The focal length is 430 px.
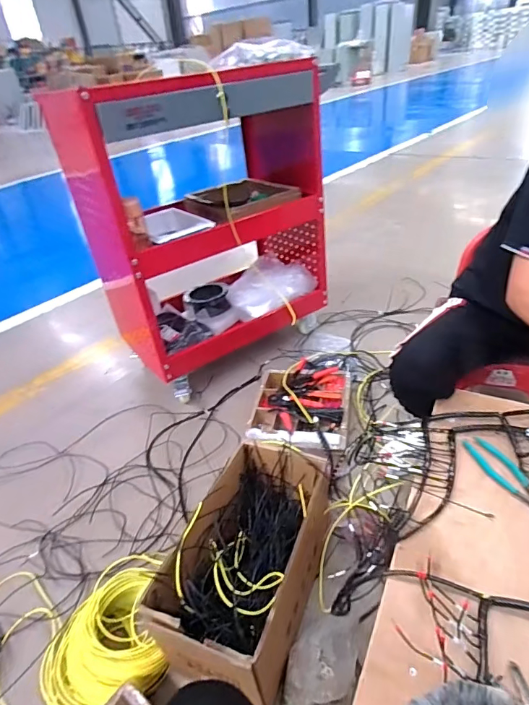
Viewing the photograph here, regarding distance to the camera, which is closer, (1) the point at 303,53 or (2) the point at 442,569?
(2) the point at 442,569

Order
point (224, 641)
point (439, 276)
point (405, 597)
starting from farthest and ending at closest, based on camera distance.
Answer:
point (439, 276), point (224, 641), point (405, 597)

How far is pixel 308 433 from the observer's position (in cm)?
114.5

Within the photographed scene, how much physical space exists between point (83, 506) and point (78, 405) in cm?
49.6

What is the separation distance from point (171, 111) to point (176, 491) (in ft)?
3.15

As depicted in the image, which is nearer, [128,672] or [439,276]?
[128,672]

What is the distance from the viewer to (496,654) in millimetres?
550

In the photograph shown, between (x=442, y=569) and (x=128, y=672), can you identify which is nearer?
(x=442, y=569)

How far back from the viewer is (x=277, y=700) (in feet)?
2.52

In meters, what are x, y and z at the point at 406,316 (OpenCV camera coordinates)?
(0.584, -0.150, 1.776)

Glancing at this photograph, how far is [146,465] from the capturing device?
1251 millimetres

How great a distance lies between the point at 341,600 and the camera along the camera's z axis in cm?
71.7

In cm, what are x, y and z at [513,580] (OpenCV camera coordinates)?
(35.4, 32.4, 61.5)

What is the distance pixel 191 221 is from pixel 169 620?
114.1 cm

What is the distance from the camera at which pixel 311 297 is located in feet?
5.23

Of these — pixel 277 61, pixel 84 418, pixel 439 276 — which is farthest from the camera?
pixel 439 276

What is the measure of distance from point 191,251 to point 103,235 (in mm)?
469

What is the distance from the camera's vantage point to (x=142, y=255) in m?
1.17

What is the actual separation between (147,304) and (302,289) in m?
0.58

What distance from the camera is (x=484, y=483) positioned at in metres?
0.74

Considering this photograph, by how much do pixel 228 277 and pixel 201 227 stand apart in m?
0.54

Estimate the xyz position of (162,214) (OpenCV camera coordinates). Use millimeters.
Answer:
(-330, -449, 1402)

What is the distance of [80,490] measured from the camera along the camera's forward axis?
3.914ft
